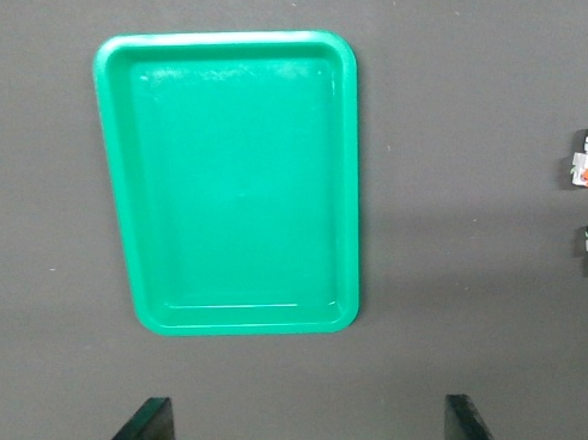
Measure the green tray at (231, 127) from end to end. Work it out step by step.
True span ≈ 33.1 cm
Edge pixels: (224, 34), (231, 333)
Apparent span = √((231 - 224)² + (333 - 34)²) = 299 px
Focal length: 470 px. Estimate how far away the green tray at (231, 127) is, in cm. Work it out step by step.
Distance = focal length · true span / apparent span = 470 · 33.1 / 299 = 52.0 cm
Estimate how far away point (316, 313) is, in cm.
56.5
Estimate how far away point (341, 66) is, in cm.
46.2
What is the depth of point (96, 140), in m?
0.51
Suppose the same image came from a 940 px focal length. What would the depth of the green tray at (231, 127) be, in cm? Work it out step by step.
Distance = focal length · true span / apparent span = 940 · 33.1 / 299 = 104.1 cm
